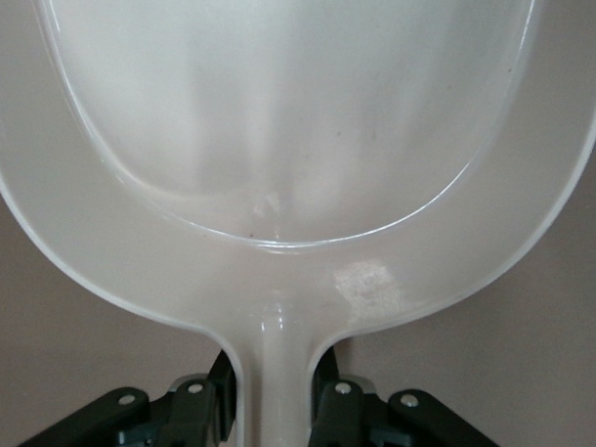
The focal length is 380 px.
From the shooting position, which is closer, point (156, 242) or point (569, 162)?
point (569, 162)

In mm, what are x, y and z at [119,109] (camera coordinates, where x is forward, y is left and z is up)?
(173, 81, 52)

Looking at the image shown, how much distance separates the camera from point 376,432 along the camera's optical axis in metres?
0.105

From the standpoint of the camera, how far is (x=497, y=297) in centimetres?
18.8

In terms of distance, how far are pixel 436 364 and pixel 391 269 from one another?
0.074 metres

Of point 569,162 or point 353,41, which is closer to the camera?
point 569,162

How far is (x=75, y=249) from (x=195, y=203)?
5.8cm

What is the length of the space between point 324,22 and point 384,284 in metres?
0.115

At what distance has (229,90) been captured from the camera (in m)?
0.174

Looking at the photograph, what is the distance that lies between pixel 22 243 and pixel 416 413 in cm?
21.3

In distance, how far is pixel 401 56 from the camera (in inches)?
6.56

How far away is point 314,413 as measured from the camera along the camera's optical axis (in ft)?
0.417

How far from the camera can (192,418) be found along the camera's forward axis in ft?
0.316

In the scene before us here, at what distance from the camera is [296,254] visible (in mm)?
183

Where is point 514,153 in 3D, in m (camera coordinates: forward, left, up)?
(0.157, -0.091, 0.029)

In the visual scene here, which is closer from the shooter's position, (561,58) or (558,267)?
(561,58)

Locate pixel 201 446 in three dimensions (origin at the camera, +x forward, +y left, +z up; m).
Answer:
(0.084, 0.022, -0.050)

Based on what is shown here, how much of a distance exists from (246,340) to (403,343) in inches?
3.81

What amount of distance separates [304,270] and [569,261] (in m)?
0.129

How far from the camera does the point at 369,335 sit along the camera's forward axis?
200 millimetres

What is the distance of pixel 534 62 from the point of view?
153 millimetres
